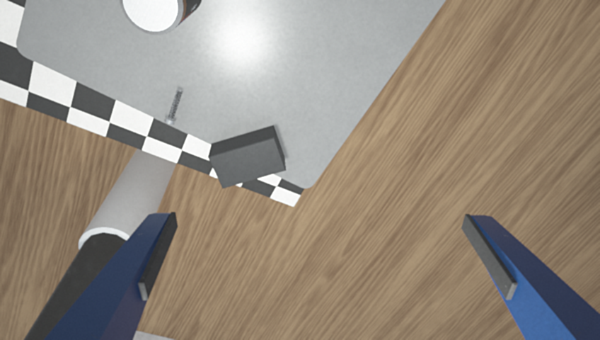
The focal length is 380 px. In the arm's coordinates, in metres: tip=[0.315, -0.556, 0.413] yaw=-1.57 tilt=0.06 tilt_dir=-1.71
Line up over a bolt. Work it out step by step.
Bolt: pixel (173, 108)
Where the gripper would land: (277, 13)
Gap right in the image ~ -0.138 m
Gap up in the image ~ -0.118 m
Image right, in the arm's axes = (cos(yaw), sin(yaw)) = (cos(-1.57), sin(-1.57)) = (0.001, -1.000)
Image up, in the arm's axes = (-sin(yaw), cos(yaw)) = (1.000, 0.001)
Move = gap right * image right + gap up * image up = -0.138 * (0.001, -1.000) + (-0.118) * (1.000, 0.001) = (-0.118, 0.138) m
New position = tip + move = (0.315, -0.556) + (-0.118, 0.138) = (0.197, -0.418) m
Distance to move = sqrt((-0.118)**2 + 0.138**2) = 0.182 m
Lined up already (within 0.02 m)? 0.182 >= 0.02, so no
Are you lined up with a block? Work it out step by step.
Block: pixel (247, 156)
Where the gripper would land: (277, 13)
Gap right in the image ~ -0.043 m
Gap up in the image ~ -0.175 m
Image right, in the arm's axes = (cos(yaw), sin(yaw)) = (cos(-1.57), sin(-1.57)) = (0.001, -1.000)
Image up, in the arm's axes = (-sin(yaw), cos(yaw)) = (1.000, 0.001)
Move = gap right * image right + gap up * image up = -0.043 * (0.001, -1.000) + (-0.175) * (1.000, 0.001) = (-0.175, 0.043) m
New position = tip + move = (0.315, -0.556) + (-0.175, 0.043) = (0.140, -0.513) m
Distance to move = sqrt((-0.175)**2 + 0.043**2) = 0.180 m
Lined up (within 0.02 m)? 0.180 >= 0.02, so no
